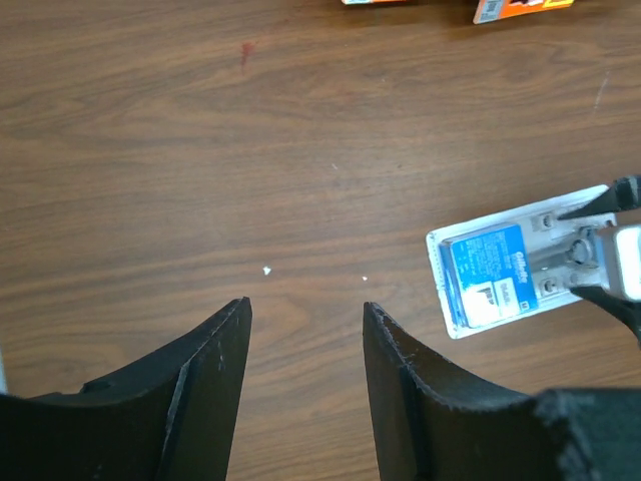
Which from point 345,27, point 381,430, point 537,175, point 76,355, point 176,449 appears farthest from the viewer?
point 537,175

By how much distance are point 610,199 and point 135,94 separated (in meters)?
0.39

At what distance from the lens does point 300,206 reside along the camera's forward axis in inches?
13.62

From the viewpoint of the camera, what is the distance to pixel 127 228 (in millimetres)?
326

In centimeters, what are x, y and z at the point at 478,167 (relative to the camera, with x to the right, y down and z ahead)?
(14.3, -7.2, 36.9)

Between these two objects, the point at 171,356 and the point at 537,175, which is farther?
the point at 537,175

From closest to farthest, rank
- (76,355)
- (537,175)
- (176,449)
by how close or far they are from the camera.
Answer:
(176,449) < (76,355) < (537,175)

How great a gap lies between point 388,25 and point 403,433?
370 millimetres

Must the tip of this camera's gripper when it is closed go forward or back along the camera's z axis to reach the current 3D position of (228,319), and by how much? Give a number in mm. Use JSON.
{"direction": "back", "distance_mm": 31}

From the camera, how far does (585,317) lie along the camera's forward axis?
15.19 inches

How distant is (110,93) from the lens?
12.72 inches

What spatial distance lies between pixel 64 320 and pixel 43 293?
0.091 ft

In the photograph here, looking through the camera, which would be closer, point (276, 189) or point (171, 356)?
point (171, 356)

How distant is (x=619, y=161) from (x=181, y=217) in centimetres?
42.8

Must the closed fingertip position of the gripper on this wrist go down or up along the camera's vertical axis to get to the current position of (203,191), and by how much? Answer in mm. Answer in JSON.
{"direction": "up", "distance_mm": 69}

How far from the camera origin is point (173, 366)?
0.08m

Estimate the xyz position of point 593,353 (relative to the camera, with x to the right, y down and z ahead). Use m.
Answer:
(0.268, 0.110, 0.388)

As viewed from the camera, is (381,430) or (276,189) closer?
(381,430)

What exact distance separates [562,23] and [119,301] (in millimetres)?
488

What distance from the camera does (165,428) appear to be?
0.224ft

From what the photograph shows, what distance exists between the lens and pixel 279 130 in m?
0.34

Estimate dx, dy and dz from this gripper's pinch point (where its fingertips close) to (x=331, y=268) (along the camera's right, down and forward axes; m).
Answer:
(0.012, -0.003, 0.202)

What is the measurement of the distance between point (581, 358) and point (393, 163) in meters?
0.27

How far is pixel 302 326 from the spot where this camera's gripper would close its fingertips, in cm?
20.5

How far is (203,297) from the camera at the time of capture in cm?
33.5

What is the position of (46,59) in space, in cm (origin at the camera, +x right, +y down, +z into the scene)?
(-23.0, -15.1, 31.6)

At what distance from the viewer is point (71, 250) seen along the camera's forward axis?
0.32 meters
